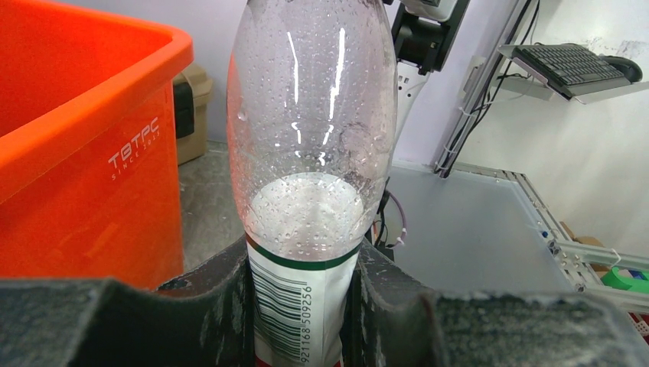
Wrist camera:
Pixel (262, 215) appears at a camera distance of 8.2 cm.
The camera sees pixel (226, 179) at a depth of 74.3 cm.
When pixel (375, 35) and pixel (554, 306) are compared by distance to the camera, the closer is pixel (554, 306).
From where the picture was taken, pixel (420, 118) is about 85.3 cm away.
